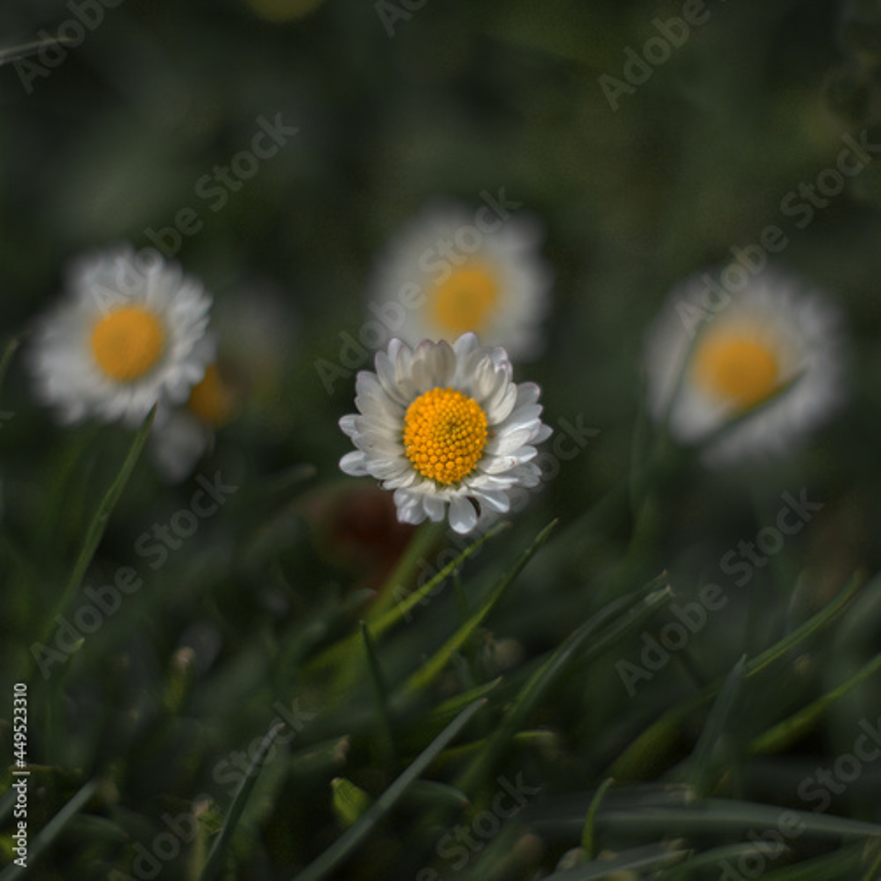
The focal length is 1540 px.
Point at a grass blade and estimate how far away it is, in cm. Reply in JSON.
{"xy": [99, 525], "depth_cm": 14.5}
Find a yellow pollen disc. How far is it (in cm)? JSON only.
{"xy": [444, 434], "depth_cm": 14.1}
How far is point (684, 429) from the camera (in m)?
0.20
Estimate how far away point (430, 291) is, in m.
0.22
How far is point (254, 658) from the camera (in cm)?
17.1
